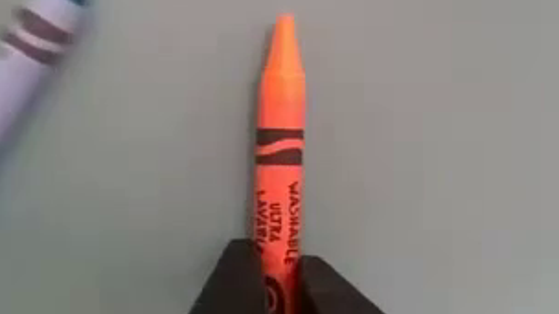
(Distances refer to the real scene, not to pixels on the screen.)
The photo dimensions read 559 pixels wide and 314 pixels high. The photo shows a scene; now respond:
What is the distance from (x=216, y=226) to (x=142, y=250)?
0.014m

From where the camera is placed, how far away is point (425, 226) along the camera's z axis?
11.7 cm

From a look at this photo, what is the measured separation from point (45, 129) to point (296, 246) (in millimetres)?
47

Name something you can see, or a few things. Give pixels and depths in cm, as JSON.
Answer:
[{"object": "orange crayon", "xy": [276, 169], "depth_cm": 10.2}]

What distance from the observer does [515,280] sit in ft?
0.400

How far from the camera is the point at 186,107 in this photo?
105 mm

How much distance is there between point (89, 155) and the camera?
0.100 metres

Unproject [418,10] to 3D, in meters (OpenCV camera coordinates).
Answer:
(0.026, -0.027, 0.116)

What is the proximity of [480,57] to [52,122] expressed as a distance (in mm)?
81

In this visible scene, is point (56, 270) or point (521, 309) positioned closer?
point (56, 270)

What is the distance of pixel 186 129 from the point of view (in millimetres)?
105

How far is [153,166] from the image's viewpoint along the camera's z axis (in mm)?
104

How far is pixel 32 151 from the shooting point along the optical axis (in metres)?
0.097

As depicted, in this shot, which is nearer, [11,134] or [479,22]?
[11,134]

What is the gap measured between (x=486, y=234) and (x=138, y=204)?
67 mm

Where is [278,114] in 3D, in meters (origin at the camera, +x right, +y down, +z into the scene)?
(0.000, -0.007, 0.101)

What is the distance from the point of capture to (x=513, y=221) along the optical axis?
4.80 inches
